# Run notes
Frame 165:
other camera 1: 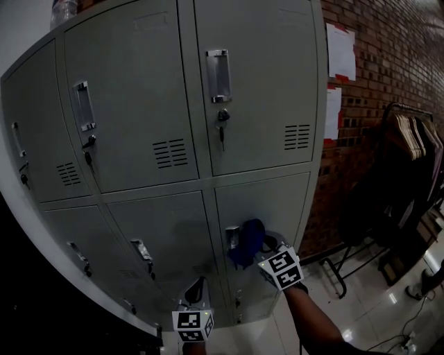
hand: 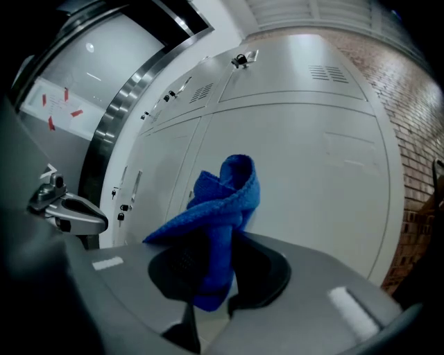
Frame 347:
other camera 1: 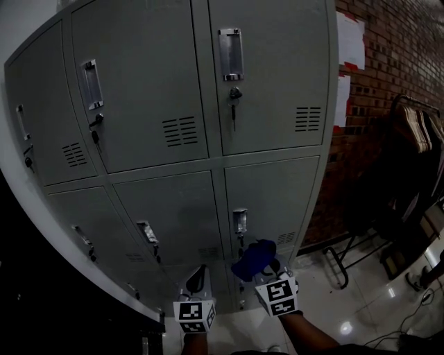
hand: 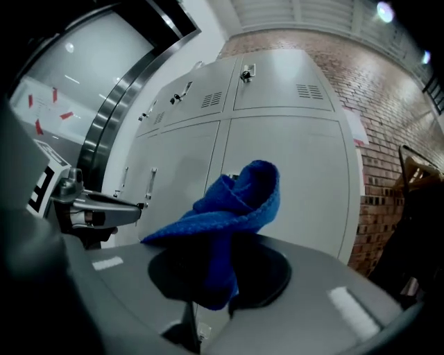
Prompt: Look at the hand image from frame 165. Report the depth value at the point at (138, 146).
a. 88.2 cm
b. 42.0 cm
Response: b. 42.0 cm

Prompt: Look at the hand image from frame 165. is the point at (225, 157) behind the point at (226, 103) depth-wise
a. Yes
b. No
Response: b. No

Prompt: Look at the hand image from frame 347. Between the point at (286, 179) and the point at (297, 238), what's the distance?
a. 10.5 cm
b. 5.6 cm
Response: a. 10.5 cm

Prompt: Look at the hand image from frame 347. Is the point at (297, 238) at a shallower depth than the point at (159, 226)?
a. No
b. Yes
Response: b. Yes

